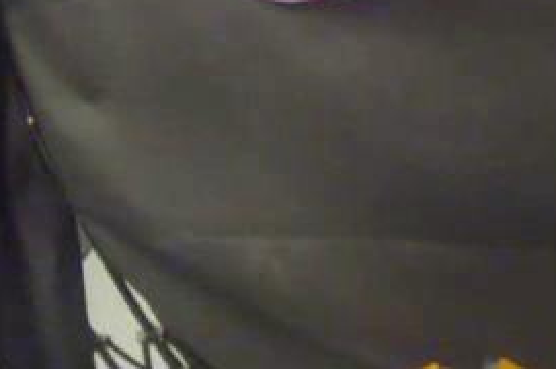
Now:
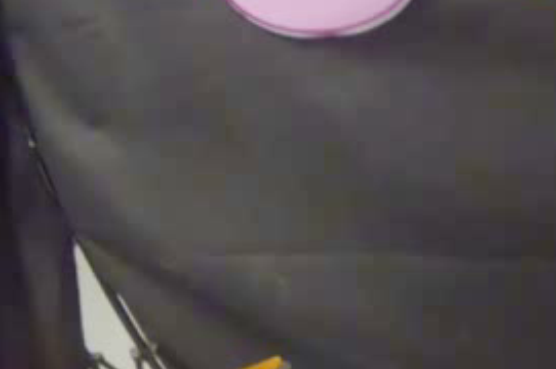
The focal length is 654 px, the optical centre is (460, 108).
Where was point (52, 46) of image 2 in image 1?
[46, 18]
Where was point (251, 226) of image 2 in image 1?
[246, 206]
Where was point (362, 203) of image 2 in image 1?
[357, 183]
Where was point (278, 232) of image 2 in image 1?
[273, 213]
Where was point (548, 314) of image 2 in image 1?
out of view
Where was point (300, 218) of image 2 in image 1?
[295, 198]
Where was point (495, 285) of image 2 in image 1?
[504, 275]
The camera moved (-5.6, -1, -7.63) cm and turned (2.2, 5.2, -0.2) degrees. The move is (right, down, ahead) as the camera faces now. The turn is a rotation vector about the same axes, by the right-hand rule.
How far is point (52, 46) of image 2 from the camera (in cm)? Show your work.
Match in image 1: (46, 18)
Lens distortion: too large to triangulate
Estimated depth ≈ 74.8 cm
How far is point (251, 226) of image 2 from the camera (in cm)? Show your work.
Match in image 1: (246, 206)
Lens distortion: too large to triangulate
Estimated depth ≈ 77.9 cm
